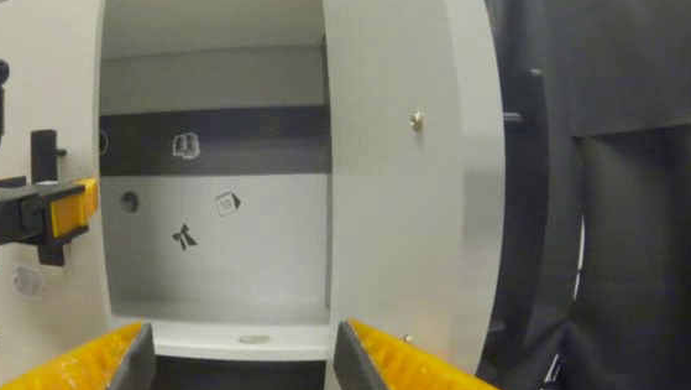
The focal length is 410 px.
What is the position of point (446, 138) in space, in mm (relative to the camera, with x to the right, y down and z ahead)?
(31, -19, 116)

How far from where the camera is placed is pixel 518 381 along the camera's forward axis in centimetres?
105.7

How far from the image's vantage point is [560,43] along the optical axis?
3.140 feet

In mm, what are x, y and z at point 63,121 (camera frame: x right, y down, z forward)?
(-274, -82, 312)

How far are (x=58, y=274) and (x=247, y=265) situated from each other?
0.319 metres

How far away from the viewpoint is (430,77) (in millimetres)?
122

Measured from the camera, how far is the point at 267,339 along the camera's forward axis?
1.451 feet

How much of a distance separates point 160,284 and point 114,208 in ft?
0.547

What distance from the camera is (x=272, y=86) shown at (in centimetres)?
58.1

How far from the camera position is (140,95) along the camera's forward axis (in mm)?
559

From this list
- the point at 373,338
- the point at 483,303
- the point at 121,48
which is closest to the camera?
the point at 483,303

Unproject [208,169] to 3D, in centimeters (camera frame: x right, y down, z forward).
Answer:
(-21.3, -4.6, 58.9)

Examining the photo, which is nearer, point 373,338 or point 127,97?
point 373,338

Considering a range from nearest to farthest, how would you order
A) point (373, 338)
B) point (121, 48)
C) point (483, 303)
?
point (483, 303), point (373, 338), point (121, 48)

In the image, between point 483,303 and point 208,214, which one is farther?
point 208,214

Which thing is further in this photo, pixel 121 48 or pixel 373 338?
pixel 121 48

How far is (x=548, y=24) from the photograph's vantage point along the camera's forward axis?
97.5 centimetres

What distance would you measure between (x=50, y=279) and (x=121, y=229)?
10.45 inches

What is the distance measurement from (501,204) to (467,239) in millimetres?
15

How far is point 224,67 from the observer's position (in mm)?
570

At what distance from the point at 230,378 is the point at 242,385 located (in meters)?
0.025

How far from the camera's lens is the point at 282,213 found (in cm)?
61.0

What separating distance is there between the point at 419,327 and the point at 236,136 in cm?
51.4
